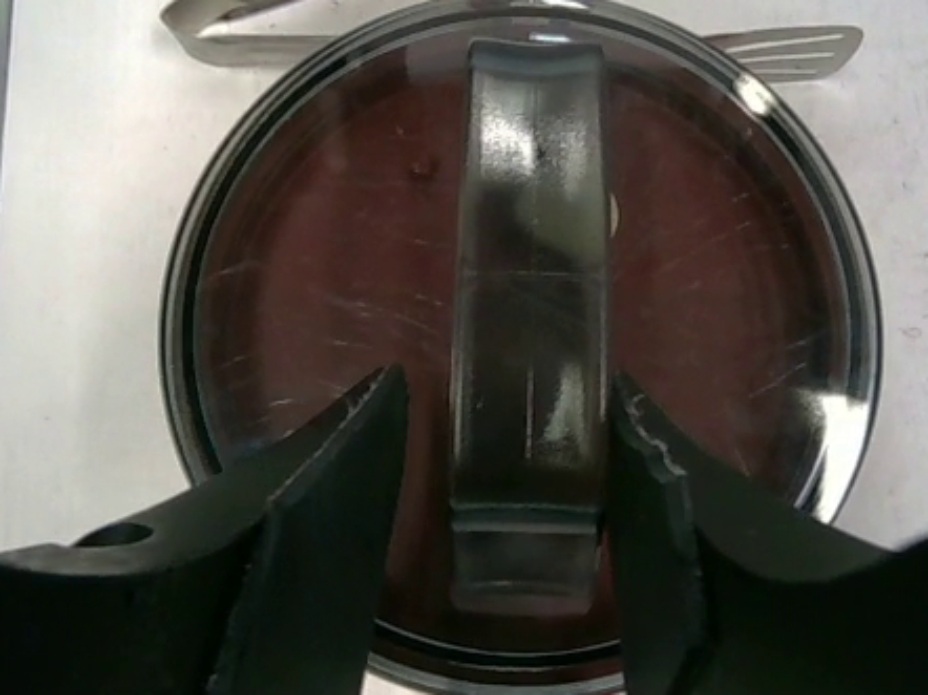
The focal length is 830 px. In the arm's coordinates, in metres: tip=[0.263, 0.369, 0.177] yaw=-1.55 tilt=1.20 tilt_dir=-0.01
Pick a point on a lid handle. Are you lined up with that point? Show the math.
Lid handle: pixel (528, 200)
Where the gripper would land, going straight down: (501, 389)
Error right in the picture ≈ 0.002 m
Error up in the picture ≈ 0.024 m
Picture right, in the arm's axes = (cos(yaw), sin(yaw)) = (cos(-1.55), sin(-1.55)) = (0.021, -1.000)
Picture up, in the arm's axes = (-sin(yaw), cos(yaw)) = (1.000, 0.021)
Move = error right * picture right + error up * picture up = 0.002 * (0.021, -1.000) + 0.024 * (1.000, 0.021) = (0.024, -0.001) m
Target = tip + move = (0.263, 0.369) + (0.024, -0.001) = (0.287, 0.368) m
Distance to move = sqrt(0.024^2 + (-0.001)^2) = 0.024 m
Lined up (within 0.02 m)? 0.024 >= 0.02, so no
